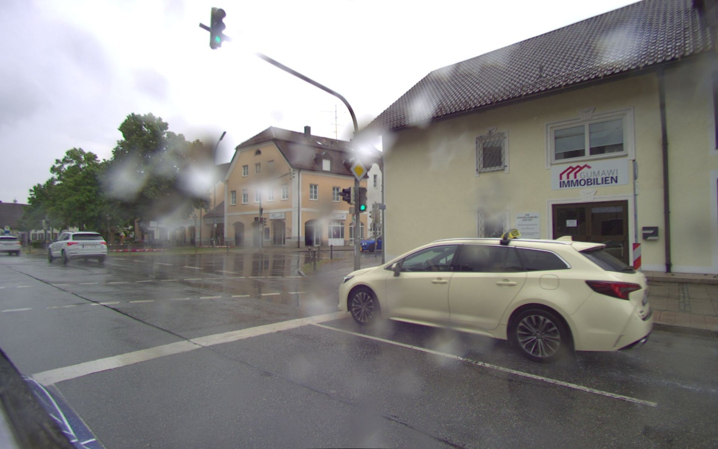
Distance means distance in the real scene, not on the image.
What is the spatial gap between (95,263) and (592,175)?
23.3 m

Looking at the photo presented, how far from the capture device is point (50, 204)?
58.7 m

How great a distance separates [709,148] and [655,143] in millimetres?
1190

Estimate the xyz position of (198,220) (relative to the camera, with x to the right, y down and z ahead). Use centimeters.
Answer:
(-2046, -28, 4909)

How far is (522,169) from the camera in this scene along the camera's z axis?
13.7 m

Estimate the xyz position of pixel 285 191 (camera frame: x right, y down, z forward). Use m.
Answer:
(-7.18, -3.29, 39.16)

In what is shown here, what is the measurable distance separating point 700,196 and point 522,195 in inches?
189

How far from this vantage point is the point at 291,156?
129 ft

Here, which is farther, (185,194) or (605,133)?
(185,194)

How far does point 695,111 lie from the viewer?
10.5 meters

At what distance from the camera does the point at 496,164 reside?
1480cm

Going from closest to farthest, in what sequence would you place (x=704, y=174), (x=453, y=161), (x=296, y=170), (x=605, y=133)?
1. (x=704, y=174)
2. (x=605, y=133)
3. (x=453, y=161)
4. (x=296, y=170)

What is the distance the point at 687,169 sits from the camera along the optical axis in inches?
418

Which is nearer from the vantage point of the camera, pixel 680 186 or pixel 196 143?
pixel 680 186

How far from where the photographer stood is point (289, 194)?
3857 cm

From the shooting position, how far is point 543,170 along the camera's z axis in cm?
1319

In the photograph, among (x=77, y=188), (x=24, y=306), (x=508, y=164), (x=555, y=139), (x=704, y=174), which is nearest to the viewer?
(x=24, y=306)

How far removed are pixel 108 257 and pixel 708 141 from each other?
2356 cm

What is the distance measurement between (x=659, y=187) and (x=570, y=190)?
7.65ft

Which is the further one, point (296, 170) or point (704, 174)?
point (296, 170)

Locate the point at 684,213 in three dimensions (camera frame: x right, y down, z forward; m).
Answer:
(9.45, -0.29, 10.65)

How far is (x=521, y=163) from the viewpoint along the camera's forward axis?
539 inches

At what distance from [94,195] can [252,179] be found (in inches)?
897
